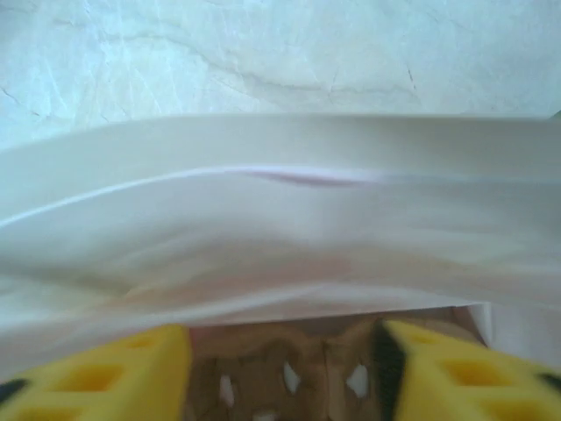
Is the surface at x=470, y=372 or the surface at x=502, y=67 the nearer one?
The surface at x=470, y=372.
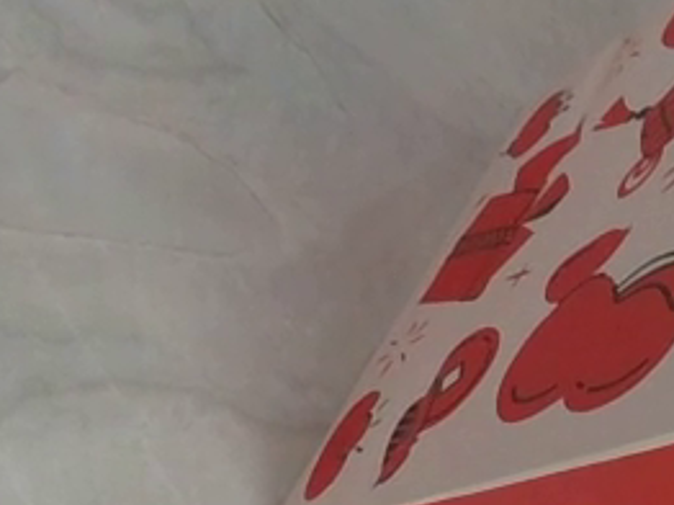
Is the surface at x=634, y=282 or the surface at x=387, y=485 the nearer one?
The surface at x=634, y=282.
